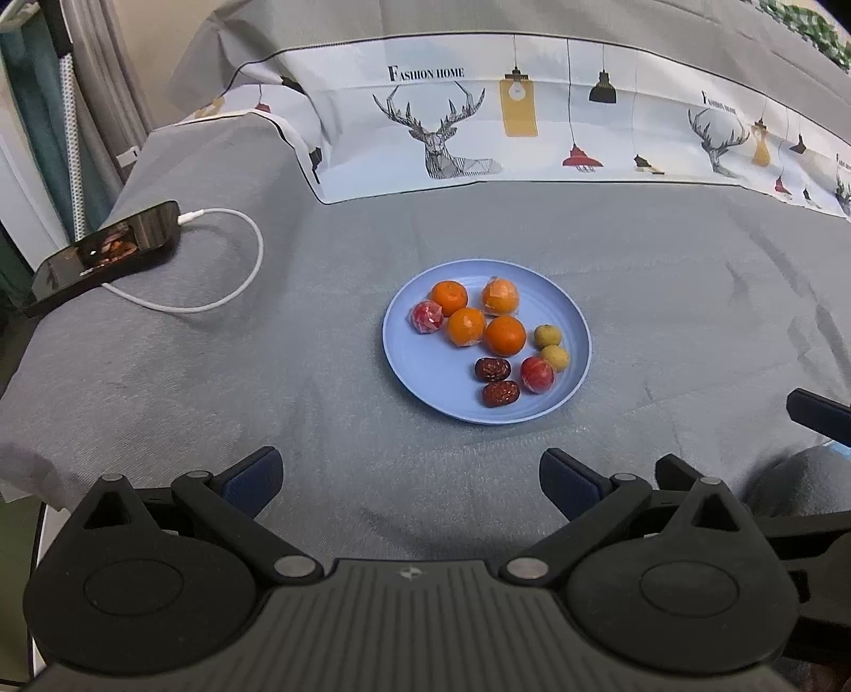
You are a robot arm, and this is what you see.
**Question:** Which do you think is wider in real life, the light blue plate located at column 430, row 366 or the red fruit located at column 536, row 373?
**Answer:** The light blue plate.

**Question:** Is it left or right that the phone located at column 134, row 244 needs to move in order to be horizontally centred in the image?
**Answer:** Right.

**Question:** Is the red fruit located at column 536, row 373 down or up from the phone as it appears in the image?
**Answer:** Down.

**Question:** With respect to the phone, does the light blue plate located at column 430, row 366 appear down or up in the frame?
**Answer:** Down.

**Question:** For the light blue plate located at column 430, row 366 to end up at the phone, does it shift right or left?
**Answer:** Left.

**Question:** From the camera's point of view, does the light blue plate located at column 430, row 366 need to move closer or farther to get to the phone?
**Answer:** Closer.

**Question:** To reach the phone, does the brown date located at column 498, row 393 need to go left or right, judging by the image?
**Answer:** Left.

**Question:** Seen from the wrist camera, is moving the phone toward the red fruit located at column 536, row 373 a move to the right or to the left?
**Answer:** Right.

